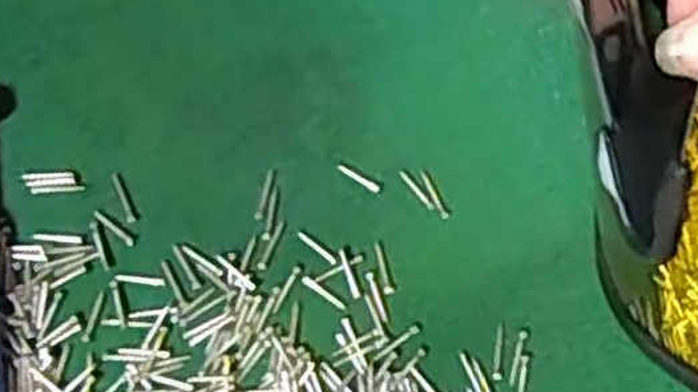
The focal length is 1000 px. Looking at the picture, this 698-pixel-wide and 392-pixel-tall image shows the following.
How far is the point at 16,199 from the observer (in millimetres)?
236

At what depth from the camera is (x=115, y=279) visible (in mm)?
232

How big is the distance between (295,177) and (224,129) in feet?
0.070

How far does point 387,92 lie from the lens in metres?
0.244

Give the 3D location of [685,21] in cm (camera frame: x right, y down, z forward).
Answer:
(7.7, -4.0, 23.4)

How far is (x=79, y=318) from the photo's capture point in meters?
0.230

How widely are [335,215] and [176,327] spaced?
45 millimetres

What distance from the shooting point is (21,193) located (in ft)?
0.776

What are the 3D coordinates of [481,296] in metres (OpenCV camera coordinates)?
(0.031, 0.023, 0.233)

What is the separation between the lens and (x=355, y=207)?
9.32 inches

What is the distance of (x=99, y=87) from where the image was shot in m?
0.244

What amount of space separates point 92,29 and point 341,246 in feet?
0.269

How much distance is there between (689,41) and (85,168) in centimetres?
14.4

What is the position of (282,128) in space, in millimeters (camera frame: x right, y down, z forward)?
(-16, -16, 242)

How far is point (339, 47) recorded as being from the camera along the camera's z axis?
246 mm

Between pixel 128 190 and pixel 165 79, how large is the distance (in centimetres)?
2.9

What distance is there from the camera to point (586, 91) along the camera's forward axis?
24.4cm

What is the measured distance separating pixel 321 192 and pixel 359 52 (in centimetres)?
3.6
